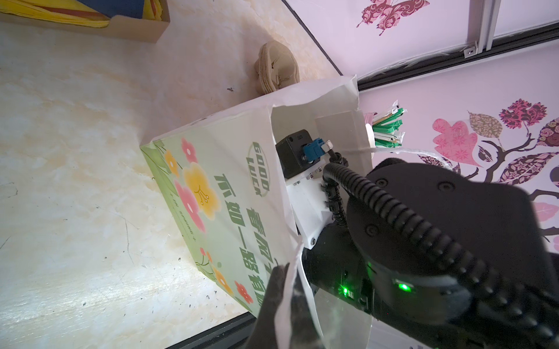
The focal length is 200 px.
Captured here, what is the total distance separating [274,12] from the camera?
48.7 centimetres

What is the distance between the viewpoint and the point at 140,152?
271 millimetres

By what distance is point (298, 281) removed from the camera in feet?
0.266

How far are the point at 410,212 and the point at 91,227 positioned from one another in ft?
1.062

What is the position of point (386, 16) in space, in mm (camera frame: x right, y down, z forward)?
(319, -429, 598)

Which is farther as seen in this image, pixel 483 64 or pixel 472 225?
pixel 483 64

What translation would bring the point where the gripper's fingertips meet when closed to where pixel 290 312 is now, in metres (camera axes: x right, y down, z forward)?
(0.003, -0.005, -0.029)

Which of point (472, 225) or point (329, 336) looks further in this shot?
point (329, 336)

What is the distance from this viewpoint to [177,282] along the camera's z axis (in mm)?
303

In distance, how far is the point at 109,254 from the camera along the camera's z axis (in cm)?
24.5

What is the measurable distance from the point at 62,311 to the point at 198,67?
34.6 cm

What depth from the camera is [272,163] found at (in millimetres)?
109

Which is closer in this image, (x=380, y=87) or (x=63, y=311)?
(x=63, y=311)

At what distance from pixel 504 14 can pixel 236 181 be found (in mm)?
855

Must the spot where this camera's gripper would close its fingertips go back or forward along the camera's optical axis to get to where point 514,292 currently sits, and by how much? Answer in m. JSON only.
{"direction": "back", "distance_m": 0.033}

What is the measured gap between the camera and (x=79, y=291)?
0.737 ft

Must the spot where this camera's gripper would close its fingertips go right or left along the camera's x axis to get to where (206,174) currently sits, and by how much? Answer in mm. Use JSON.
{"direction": "left", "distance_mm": 65}

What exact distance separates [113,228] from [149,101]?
0.166 meters

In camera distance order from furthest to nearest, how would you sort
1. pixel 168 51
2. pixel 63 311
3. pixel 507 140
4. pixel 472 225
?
pixel 507 140
pixel 168 51
pixel 63 311
pixel 472 225

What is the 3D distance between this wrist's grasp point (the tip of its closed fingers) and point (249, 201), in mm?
56

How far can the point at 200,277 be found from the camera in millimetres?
331

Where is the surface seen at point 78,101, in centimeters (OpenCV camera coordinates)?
(-23.8, -7.1, 22.6)

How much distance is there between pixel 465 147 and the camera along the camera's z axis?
0.630m

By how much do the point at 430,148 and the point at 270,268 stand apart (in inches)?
30.24

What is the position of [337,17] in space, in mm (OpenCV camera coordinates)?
(171, -434, 608)

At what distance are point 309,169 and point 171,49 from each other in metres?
0.295

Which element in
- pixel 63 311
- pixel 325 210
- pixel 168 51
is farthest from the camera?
pixel 168 51
